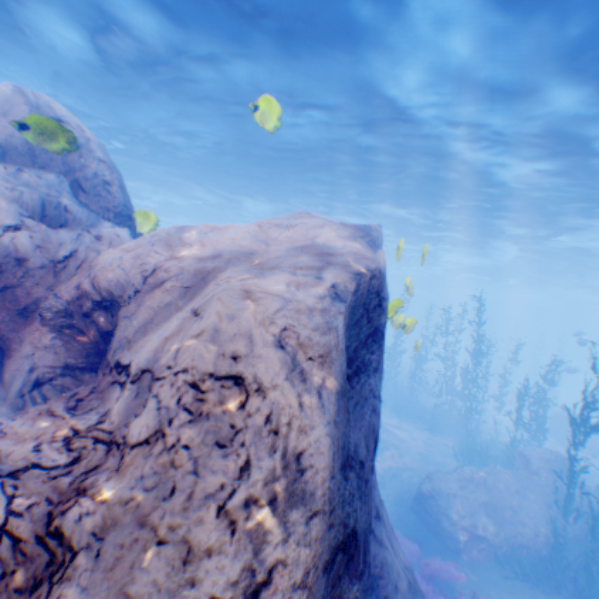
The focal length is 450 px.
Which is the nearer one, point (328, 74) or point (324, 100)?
point (328, 74)

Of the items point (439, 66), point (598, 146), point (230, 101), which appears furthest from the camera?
point (230, 101)

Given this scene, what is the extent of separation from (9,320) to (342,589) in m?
4.83

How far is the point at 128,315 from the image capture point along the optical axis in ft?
15.2

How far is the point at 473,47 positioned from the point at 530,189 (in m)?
11.3

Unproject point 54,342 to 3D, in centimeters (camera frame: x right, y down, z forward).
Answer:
(-291, 52, 537)

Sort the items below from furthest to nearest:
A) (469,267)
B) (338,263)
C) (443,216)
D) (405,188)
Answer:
(469,267)
(443,216)
(405,188)
(338,263)

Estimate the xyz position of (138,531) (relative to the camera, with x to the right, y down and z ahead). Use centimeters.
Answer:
(-91, 132, 256)

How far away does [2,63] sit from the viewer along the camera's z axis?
58.6 ft

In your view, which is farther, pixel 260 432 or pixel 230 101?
pixel 230 101

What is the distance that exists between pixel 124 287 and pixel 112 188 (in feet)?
13.6

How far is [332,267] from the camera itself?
162 inches

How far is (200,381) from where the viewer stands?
3.07m

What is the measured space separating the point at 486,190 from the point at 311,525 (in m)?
22.5

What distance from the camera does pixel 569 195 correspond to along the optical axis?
804 inches

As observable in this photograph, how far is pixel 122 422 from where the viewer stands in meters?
3.37

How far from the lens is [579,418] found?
13.6 m

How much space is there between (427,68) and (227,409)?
12.6m

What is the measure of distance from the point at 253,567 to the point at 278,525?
24 cm

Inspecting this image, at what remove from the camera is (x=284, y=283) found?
12.5ft

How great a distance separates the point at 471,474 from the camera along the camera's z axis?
1691 centimetres

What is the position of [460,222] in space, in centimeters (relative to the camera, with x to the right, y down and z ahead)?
(1032, -495, 2922)

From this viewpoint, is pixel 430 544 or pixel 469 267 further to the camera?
pixel 469 267
